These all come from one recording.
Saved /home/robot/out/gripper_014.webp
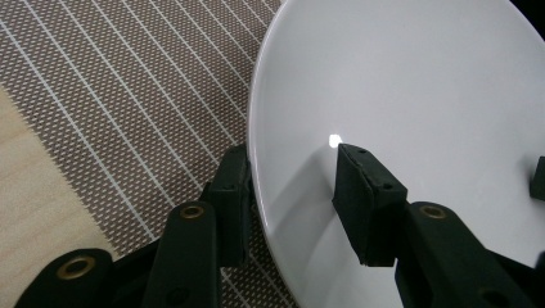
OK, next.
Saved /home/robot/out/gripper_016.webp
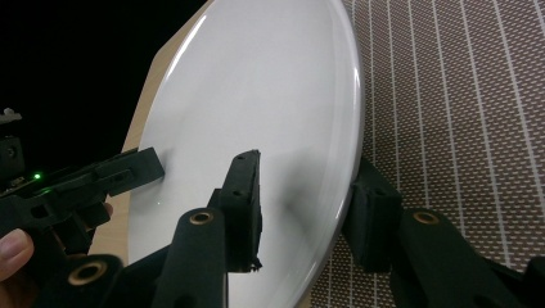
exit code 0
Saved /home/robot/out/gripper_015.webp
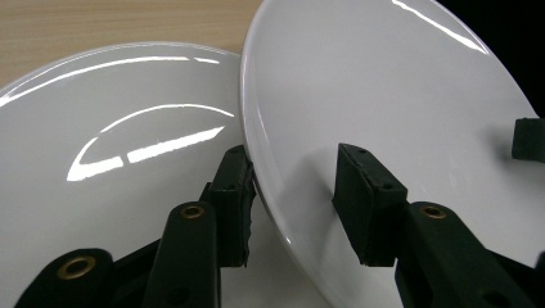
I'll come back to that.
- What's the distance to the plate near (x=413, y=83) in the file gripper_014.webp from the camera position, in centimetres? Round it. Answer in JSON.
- {"result_cm": 13}
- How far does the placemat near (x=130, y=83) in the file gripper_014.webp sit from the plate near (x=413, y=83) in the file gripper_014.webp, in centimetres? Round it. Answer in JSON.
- {"result_cm": 13}
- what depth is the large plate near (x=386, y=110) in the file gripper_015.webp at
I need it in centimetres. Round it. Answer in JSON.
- {"result_cm": 15}
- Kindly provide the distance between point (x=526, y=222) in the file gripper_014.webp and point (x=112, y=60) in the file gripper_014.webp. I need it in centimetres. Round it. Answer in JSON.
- {"result_cm": 22}
